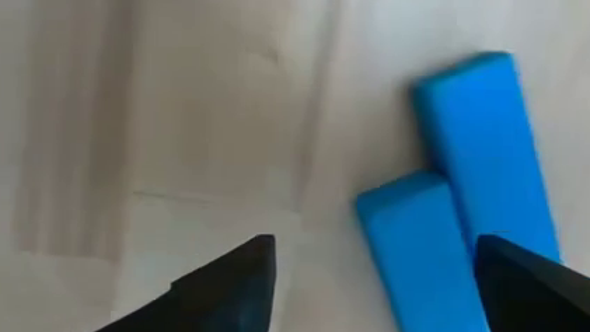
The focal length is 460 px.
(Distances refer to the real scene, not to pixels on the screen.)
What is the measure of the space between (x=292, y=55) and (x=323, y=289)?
0.223 ft

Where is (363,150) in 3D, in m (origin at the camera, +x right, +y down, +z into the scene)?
(0.019, -0.004, 0.123)

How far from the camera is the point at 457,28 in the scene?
0.12 m

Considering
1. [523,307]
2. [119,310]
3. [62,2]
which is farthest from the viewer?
[119,310]

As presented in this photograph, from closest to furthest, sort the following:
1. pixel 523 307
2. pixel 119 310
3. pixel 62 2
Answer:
1. pixel 523 307
2. pixel 62 2
3. pixel 119 310

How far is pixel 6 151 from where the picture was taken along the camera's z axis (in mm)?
118

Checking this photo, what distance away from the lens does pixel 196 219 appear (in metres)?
0.13

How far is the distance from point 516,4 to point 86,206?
0.12 m

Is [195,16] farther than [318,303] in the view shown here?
No

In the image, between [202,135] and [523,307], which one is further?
[202,135]

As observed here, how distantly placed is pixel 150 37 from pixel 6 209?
0.06 m

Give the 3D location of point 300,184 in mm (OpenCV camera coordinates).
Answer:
(2, 5, 125)

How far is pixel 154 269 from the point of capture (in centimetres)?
12.9

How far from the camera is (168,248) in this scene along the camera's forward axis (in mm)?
128

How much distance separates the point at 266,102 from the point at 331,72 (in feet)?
0.06

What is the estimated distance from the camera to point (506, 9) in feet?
0.38

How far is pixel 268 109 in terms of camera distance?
0.12 m

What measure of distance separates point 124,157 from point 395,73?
0.242 feet

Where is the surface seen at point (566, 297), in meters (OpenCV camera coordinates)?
(0.043, 0.021, 0.067)

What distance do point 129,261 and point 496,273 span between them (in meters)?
0.10

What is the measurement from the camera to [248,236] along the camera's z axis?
12.8 centimetres

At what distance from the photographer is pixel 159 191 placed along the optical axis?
0.12 m

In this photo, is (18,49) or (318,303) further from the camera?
(318,303)
